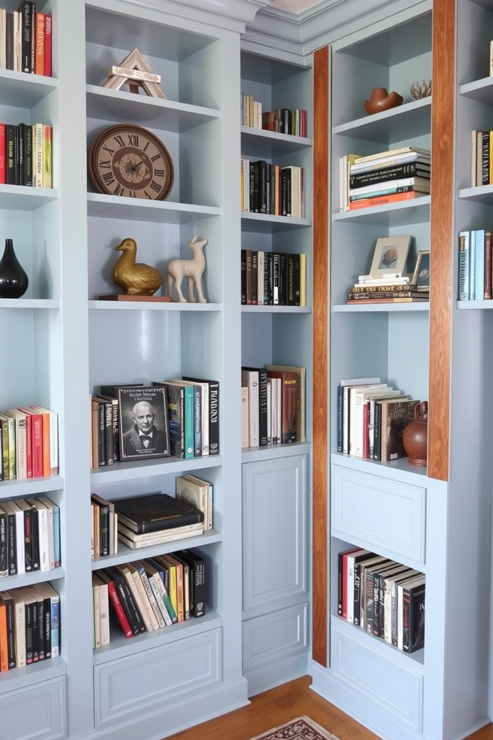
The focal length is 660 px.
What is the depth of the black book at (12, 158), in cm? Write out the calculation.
Edges: (11, 125), (12, 184)
True size ≈ 18.4 cm
Size in the image = √((12 - 11)² + (184 - 125)²) = 59 px
Distance = focal length · true size / size in the image = 660 · 18.4 / 59 = 205.8 cm
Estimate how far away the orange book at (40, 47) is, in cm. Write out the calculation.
Edges: (40, 12), (38, 75)
True size ≈ 19.5 cm
Size in the image = √((40 - 38)² + (75 - 12)²) = 63 px
Distance = focal length · true size / size in the image = 660 · 19.5 / 63 = 204.3 cm
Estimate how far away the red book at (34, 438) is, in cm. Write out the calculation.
Edges: (29, 406), (39, 477)
True size ≈ 22.8 cm
Size in the image = √((39 - 29)² + (477 - 406)²) = 72 px
Distance = focal length · true size / size in the image = 660 · 22.8 / 72 = 209.0 cm
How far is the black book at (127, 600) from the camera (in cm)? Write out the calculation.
Edges: (110, 567), (141, 632)
True size ≈ 25.5 cm
Size in the image = √((141 - 110)² + (632 - 567)²) = 72 px
Distance = focal length · true size / size in the image = 660 · 25.5 / 72 = 233.8 cm
